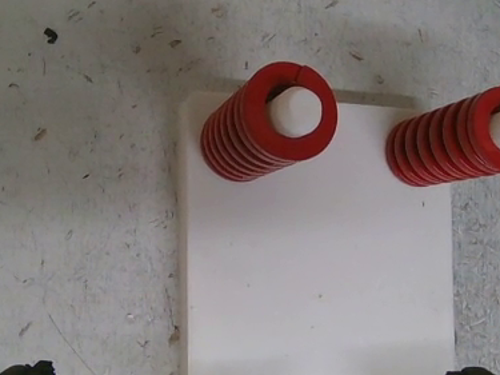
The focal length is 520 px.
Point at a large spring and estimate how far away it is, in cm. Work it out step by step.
Pixel: (480, 135)
Opposite edges: (449, 105), (475, 177)
Span in pixels = √((475 - 449)² + (177 - 105)²) = 77 px
Actual span ≈ 2.7 cm
Depth = focal length × actual span / span in pixels = 520 × 2.7 / 77 = 18.2 cm
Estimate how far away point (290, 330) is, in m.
0.203
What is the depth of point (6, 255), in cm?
18.3
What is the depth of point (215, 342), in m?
0.194
